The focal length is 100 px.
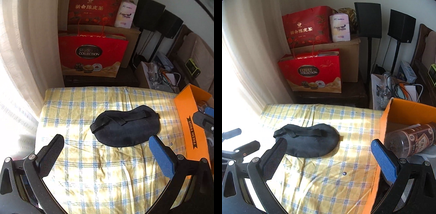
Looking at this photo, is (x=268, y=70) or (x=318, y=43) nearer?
(x=268, y=70)

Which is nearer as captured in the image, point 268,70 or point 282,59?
point 268,70

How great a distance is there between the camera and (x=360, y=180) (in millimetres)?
177

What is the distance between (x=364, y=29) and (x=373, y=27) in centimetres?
5.2

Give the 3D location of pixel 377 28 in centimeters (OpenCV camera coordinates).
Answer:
(26.3, -42.7, 37.8)

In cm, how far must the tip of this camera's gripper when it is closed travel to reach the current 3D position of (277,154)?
7.0

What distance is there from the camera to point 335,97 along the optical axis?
56.8 cm

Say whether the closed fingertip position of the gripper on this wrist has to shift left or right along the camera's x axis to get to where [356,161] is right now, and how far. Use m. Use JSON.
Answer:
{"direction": "right", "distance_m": 0.064}

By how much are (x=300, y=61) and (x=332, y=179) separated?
48.1cm

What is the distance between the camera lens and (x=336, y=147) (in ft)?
0.77

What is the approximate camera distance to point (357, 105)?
58.4cm

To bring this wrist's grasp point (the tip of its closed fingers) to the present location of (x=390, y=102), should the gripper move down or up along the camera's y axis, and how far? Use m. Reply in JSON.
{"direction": "up", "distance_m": 0.049}

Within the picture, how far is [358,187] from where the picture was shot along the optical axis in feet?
0.55

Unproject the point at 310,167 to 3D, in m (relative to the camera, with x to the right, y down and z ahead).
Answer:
(-0.045, 0.144, 0.210)

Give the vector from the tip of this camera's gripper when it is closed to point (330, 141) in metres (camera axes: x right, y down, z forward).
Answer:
(0.003, 0.043, 0.108)

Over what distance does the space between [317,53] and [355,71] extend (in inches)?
9.57

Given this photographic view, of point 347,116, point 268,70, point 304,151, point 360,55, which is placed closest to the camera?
point 304,151

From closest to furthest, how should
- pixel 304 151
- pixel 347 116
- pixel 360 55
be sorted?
pixel 304 151, pixel 347 116, pixel 360 55

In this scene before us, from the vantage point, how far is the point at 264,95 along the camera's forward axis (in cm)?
41.2

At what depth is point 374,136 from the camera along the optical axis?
235 mm

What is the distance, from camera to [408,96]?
0.48 meters

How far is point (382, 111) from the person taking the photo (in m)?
0.27

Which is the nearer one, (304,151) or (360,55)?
(304,151)

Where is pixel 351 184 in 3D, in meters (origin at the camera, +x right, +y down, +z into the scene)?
(0.050, 0.173, 0.174)

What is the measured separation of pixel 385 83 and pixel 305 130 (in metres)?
0.48

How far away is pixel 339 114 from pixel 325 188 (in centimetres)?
20.2

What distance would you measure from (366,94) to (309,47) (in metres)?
0.41
